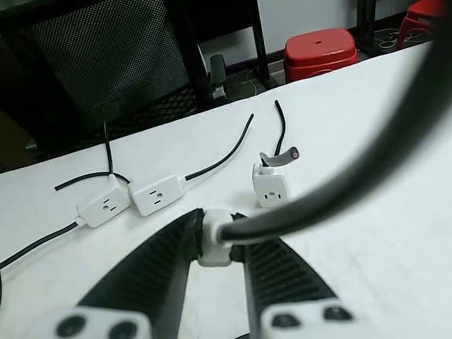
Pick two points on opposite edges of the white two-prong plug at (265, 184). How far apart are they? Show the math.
Actual size ≈ 2.8 cm
Edges: (254, 187), (285, 180)
Size in the image = √((285 − 254)² + (187 − 180)²) = 32 px
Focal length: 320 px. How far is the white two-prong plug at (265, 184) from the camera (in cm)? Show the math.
Depth = focal length × actual size ÷ size in the image = 320 × 2.8 ÷ 32 = 28.0 cm
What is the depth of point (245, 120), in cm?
41.5
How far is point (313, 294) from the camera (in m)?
0.09
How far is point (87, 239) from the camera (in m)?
0.33
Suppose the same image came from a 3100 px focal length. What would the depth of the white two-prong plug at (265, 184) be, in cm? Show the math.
Depth = focal length × actual size ÷ size in the image = 3100 × 2.8 ÷ 32 = 271.2 cm
